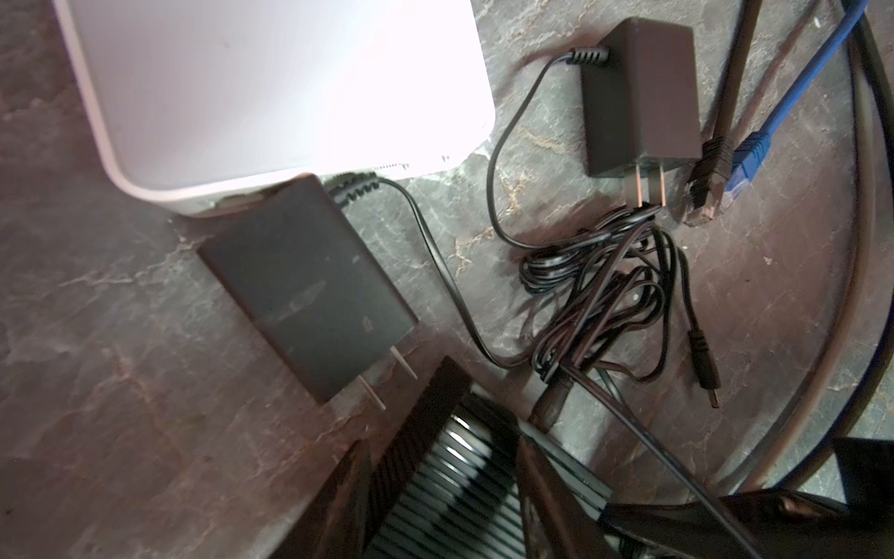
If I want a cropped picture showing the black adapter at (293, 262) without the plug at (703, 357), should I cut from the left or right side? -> right
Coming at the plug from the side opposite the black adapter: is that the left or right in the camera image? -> right
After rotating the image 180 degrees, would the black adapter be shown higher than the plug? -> no
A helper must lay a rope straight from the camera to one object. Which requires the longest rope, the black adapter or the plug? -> the plug
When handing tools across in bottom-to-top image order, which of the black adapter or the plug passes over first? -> the plug
